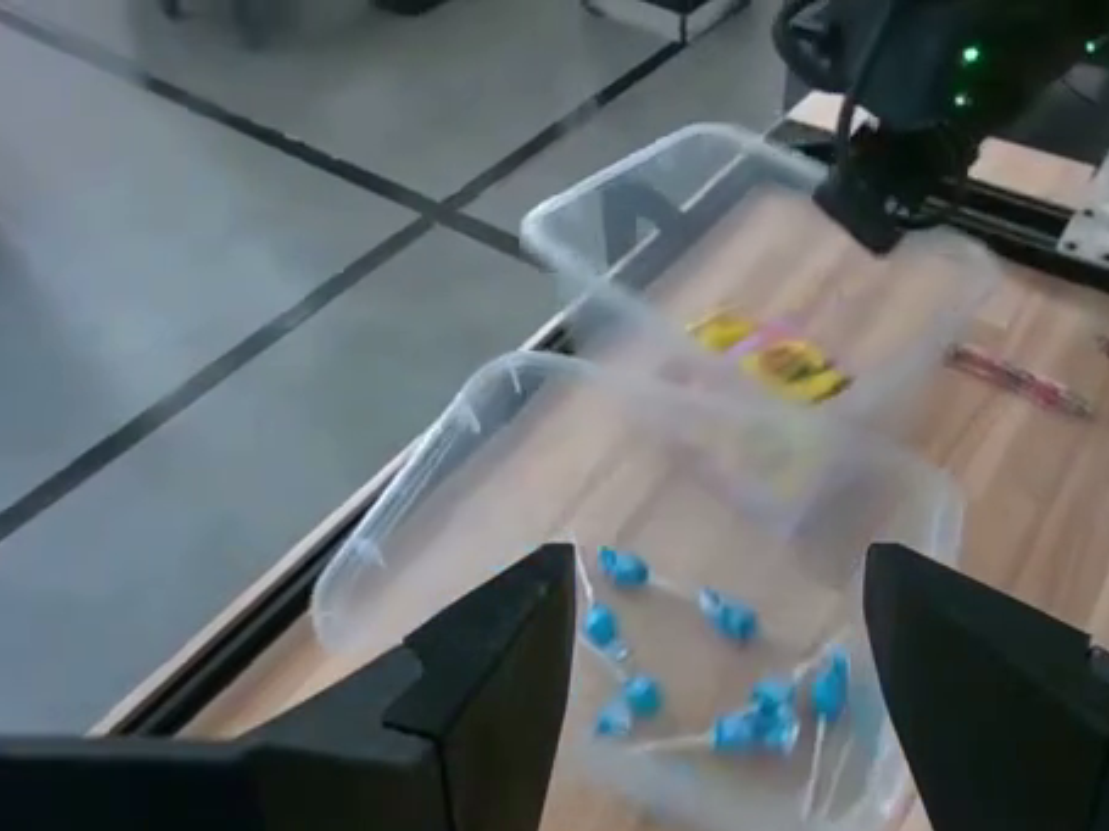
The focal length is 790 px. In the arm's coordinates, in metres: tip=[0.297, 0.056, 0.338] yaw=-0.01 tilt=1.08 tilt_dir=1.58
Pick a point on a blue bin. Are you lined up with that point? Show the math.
Blue bin: pixel (715, 671)
Spot straight below the gripper: below the image
Offset right in the image ≈ 0.003 m
Offset up in the image ≈ 0.154 m
Image right, in the arm's axes = (cos(yaw), sin(yaw)) = (cos(-0.01), sin(-0.01)) = (1.000, -0.010)
Image up, in the arm's axes = (-sin(yaw), cos(yaw)) = (0.010, 1.000)
Move = offset right × image right + offset up × image up = 0.003 × (1.000, -0.010) + 0.154 × (0.010, 1.000) = (0.005, 0.154) m
Goal = tip + move = (0.297, 0.056) + (0.005, 0.154) = (0.302, 0.210) m
Length of the move = √(0.005² + 0.154²) = 0.154 m
Lined up (within 0.02 m)? 0.154 ≥ 0.02, so no
